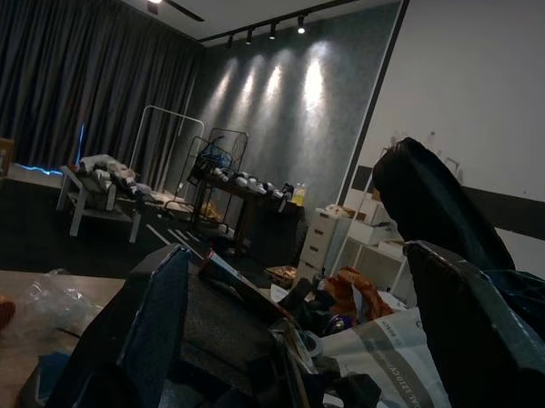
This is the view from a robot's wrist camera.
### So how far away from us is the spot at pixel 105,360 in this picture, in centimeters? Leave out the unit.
6.3

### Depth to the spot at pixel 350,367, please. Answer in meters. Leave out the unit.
0.464

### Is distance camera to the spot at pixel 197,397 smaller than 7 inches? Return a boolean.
False

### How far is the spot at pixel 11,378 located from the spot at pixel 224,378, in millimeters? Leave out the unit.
202

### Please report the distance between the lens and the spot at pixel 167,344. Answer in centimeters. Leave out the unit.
8.5

